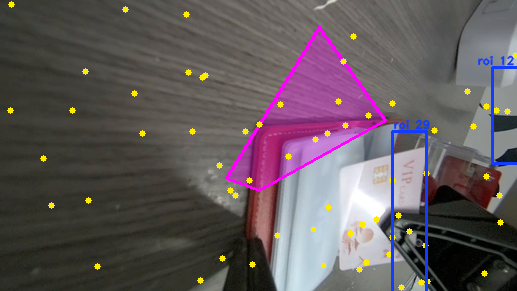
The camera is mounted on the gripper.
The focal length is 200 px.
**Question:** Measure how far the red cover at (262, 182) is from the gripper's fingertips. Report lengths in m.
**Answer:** 0.036m from the fingertips.

